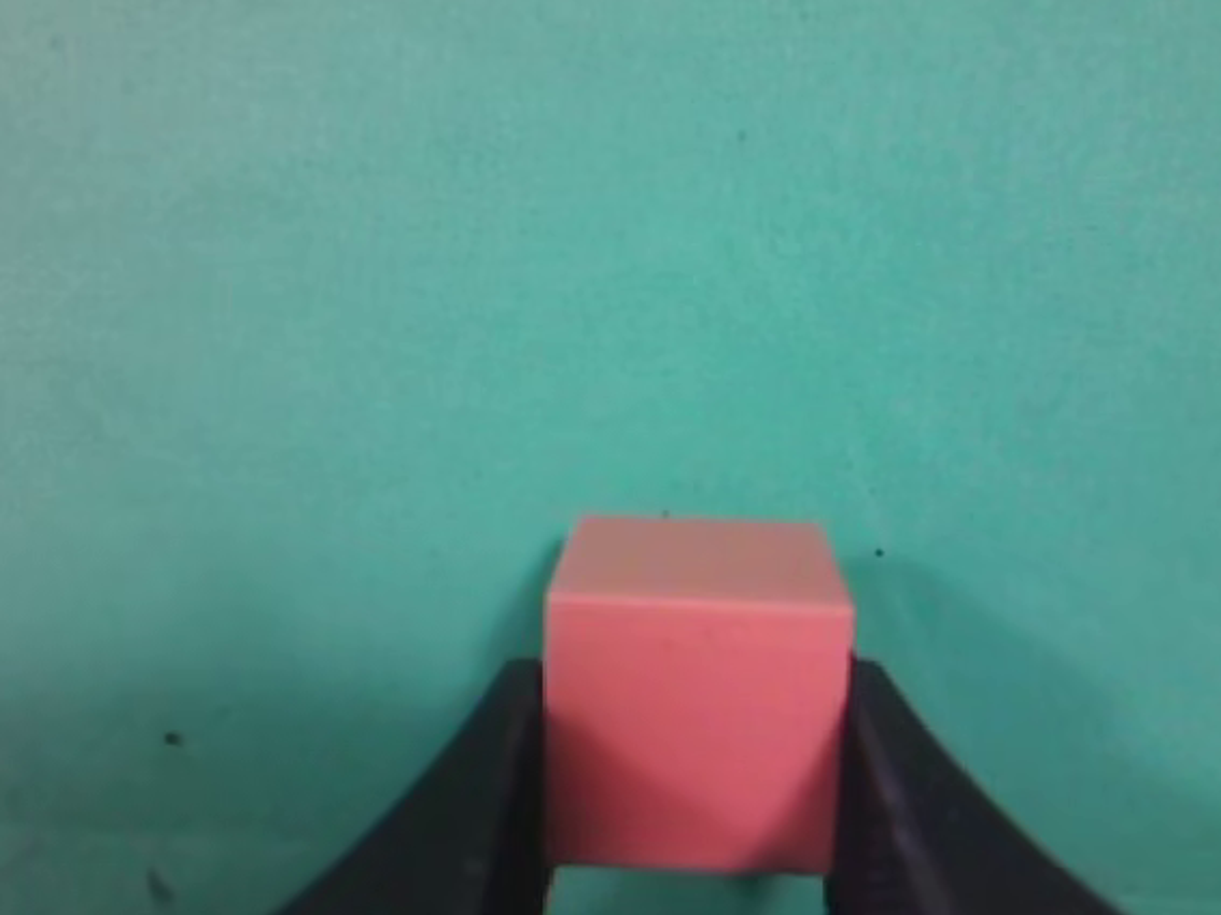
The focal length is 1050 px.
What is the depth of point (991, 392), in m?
0.141
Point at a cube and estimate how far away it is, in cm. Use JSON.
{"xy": [696, 634], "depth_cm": 11.0}
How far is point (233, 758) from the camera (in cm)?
14.4
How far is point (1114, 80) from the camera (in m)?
0.138
